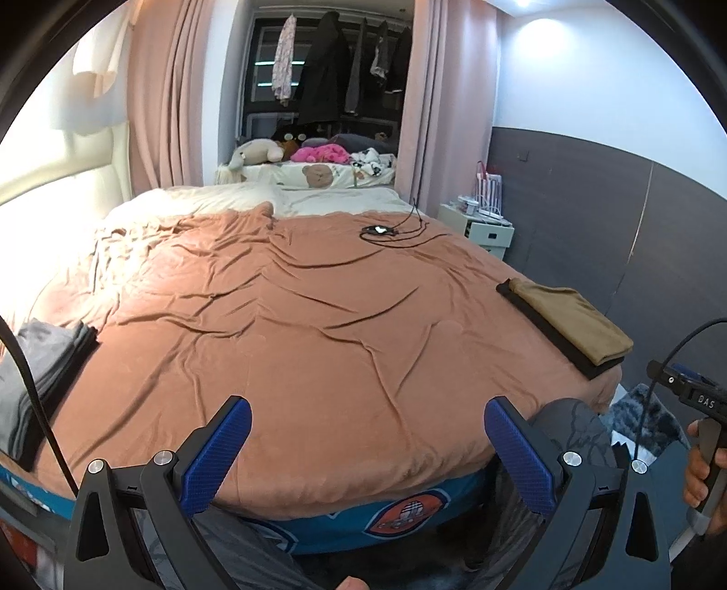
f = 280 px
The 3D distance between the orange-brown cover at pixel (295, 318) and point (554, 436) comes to 48.5 centimetres.
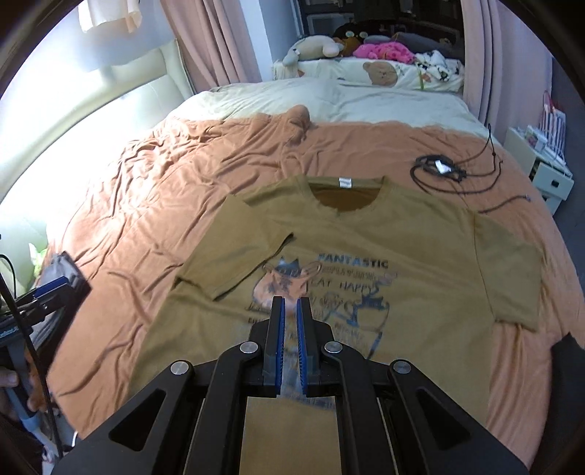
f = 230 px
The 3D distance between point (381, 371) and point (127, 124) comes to 155.3 centimetres.
